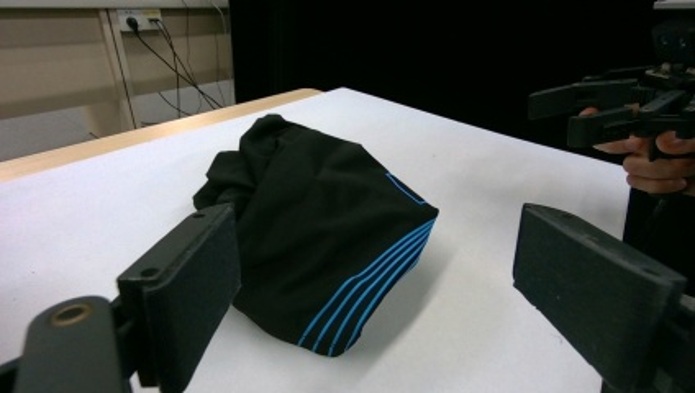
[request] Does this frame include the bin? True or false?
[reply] False
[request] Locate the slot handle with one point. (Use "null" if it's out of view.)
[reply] null
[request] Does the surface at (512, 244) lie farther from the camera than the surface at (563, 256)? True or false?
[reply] True
